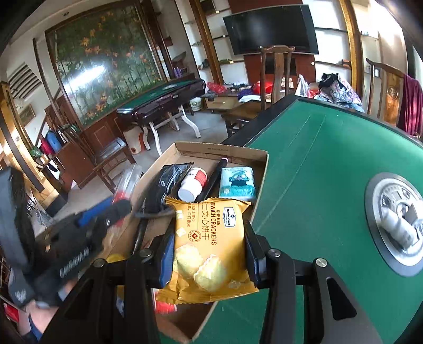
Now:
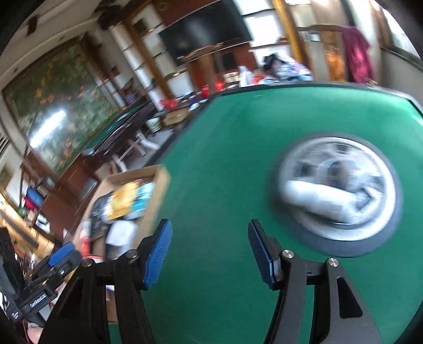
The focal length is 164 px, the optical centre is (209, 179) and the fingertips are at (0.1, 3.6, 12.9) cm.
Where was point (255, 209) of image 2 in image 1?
[354, 222]
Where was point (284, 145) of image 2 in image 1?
[368, 172]
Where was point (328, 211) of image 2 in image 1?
[406, 242]
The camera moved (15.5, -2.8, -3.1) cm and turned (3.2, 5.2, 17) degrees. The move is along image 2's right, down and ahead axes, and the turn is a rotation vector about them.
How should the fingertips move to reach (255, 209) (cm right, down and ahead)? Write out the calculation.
Same point in image 1: (354, 222)
Lens distortion: too large to triangulate
Estimated depth ≈ 21.7 cm
Right of the camera ≈ 6.3 cm
Down from the camera ≈ 4.2 cm
Offset = (right, down, depth) − fingertips = (6.3, 4.2, 21.7) − (0.1, 3.6, 12.9) = (6.2, 0.6, 8.8) cm
Would the fingertips close on that exact spot? no
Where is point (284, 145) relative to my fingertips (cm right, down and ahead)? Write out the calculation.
Same point in image 1: (368, 172)
Lens distortion: too large to triangulate
Estimated depth ≈ 27.7 cm
Right of the camera ≈ 13.9 cm
Down from the camera ≈ -6.4 cm
Offset = (right, down, depth) − fingertips = (13.9, -6.4, 27.7) − (0.1, 3.6, 12.9) = (13.8, -10.0, 14.8) cm
Would the fingertips close on that exact spot? no
